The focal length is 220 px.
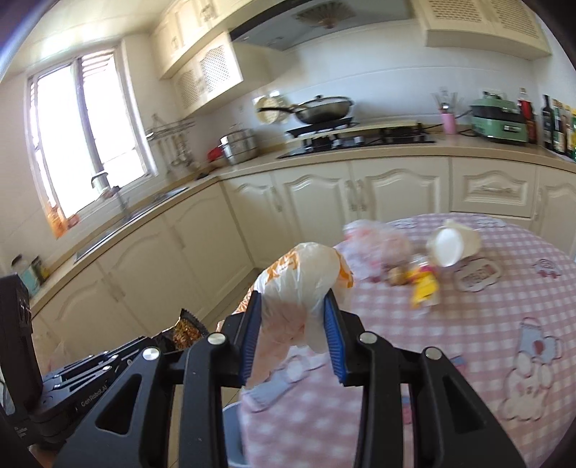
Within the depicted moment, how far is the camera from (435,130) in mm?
938

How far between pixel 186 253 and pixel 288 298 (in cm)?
117.0

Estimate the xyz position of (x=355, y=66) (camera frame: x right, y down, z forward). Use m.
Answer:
(0.398, -1.060, 1.002)

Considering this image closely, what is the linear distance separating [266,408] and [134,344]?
0.14m

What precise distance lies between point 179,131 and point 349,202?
1522 millimetres

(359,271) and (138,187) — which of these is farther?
(138,187)

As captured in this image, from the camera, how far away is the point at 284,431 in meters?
0.15

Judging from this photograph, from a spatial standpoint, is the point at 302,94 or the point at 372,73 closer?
the point at 372,73

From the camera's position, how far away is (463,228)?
23.2 cm

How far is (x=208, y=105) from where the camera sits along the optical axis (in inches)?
55.94

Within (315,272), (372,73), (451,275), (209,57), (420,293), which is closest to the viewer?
(315,272)

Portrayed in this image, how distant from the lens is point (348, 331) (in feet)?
0.27

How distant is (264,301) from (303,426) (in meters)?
0.14

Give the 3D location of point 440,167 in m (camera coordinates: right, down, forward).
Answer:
(0.550, -0.267, 0.645)

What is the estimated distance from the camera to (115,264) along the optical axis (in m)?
0.79

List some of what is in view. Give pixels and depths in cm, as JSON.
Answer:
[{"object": "white cup", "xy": [452, 245], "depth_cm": 23.8}, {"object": "yellow wrapper", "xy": [425, 288], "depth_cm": 22.2}]

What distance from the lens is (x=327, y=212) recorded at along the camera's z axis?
1.04 metres

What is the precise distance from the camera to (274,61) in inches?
47.66
